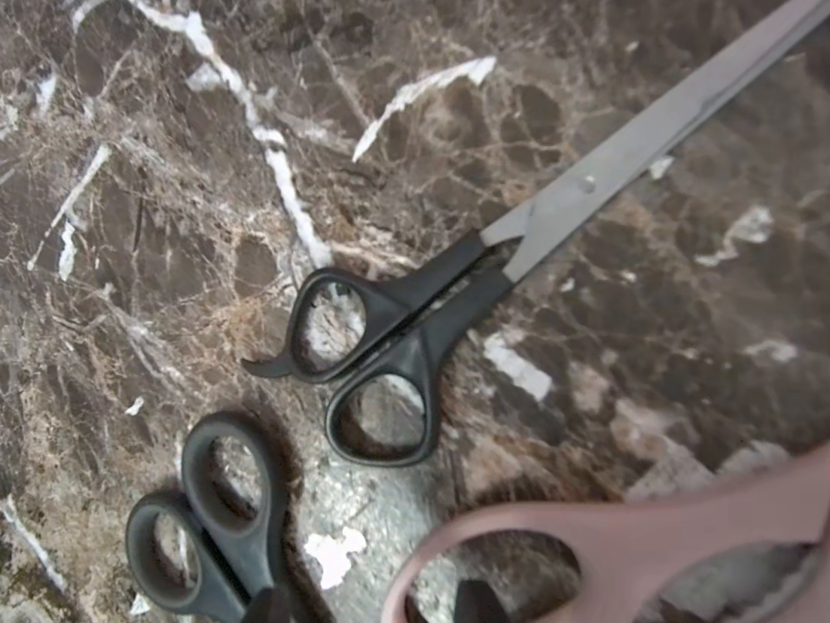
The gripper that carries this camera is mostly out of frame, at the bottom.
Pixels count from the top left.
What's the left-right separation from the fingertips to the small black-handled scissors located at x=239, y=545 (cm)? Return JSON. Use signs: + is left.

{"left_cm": 3.4}

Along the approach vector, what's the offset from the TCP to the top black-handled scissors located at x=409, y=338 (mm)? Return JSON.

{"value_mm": 48}

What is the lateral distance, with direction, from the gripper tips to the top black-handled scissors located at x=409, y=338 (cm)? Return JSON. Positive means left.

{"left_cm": -1.1}

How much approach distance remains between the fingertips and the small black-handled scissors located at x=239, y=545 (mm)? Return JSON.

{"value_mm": 38}

